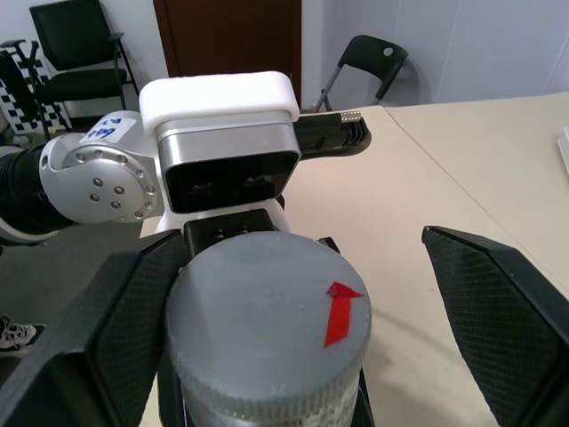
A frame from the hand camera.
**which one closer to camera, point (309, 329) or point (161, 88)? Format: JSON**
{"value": "point (309, 329)"}

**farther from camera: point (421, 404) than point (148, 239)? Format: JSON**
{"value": true}

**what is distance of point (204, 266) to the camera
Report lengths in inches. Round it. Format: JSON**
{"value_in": 3}

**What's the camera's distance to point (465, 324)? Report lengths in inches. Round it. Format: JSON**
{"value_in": 3}

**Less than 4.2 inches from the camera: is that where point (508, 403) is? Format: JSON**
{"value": true}

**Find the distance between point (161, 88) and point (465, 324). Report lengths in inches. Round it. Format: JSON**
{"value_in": 4}

